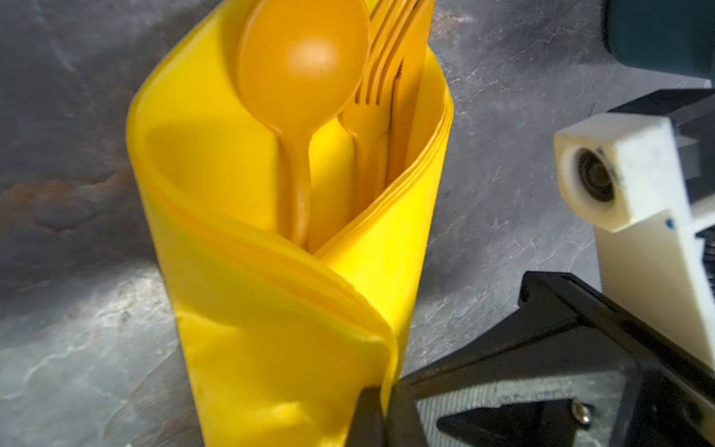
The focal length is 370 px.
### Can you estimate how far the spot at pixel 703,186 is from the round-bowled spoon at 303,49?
~129 mm

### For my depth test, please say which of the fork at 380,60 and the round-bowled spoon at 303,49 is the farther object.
the fork

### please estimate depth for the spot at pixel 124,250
~106 mm

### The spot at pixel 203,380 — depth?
~119 mm

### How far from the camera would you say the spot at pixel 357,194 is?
~134 mm

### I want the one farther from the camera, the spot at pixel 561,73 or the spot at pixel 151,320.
the spot at pixel 561,73

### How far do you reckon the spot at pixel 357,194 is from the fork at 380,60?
~44 mm

